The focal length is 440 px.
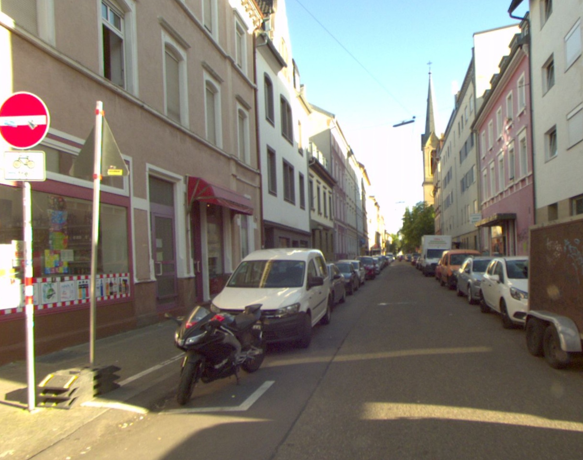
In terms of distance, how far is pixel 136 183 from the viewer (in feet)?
33.7

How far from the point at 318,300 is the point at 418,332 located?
2.49m

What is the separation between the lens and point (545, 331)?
5.58 meters

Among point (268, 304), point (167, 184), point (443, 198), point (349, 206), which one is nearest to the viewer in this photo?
point (268, 304)

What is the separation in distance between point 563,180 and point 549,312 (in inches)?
471

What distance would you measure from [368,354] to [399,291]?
45.9ft

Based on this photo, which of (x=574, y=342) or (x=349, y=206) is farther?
(x=349, y=206)

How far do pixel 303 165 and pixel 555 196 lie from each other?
15.0m

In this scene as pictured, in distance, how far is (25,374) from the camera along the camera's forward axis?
6.74 metres

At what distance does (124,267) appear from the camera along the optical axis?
972 cm

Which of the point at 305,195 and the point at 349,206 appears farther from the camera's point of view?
the point at 349,206

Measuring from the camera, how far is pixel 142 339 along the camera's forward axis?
30.4ft

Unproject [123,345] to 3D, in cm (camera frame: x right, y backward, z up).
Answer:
(-326, -879, -229)

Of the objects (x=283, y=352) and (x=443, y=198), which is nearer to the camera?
(x=283, y=352)

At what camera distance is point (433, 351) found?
739 cm

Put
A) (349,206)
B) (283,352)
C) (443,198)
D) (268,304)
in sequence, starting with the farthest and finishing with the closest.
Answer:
1. (443,198)
2. (349,206)
3. (283,352)
4. (268,304)

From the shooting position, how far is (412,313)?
12427mm

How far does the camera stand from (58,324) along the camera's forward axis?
7.74 meters

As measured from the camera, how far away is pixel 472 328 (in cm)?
962

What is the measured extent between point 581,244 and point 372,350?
13.5 feet

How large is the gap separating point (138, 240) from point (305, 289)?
4.27 m

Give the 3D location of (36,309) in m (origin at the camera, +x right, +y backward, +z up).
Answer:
(-4.05, -7.37, -1.30)

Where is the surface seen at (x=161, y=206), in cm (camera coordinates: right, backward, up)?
(-325, -1160, 56)
